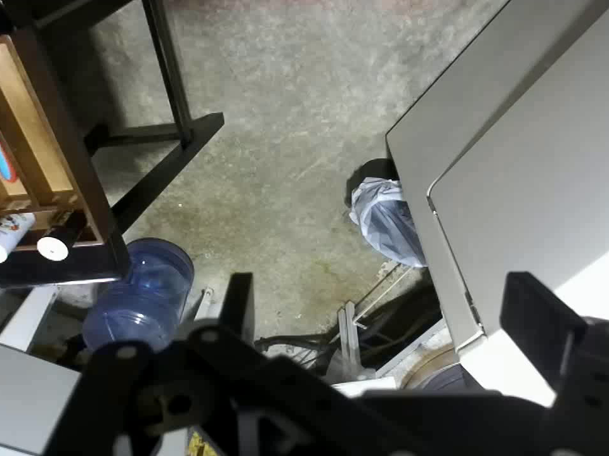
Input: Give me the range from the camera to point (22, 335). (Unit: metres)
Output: The depth is 1.221 metres.
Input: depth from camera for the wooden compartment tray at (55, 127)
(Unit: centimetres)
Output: I'd estimate 62.4 centimetres.
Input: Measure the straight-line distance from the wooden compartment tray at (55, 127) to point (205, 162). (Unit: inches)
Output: Close to 32.4 inches.
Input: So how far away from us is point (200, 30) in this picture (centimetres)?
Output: Looks like 122.9 centimetres.
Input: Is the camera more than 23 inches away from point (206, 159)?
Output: Yep.
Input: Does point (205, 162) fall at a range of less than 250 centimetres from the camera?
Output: Yep.
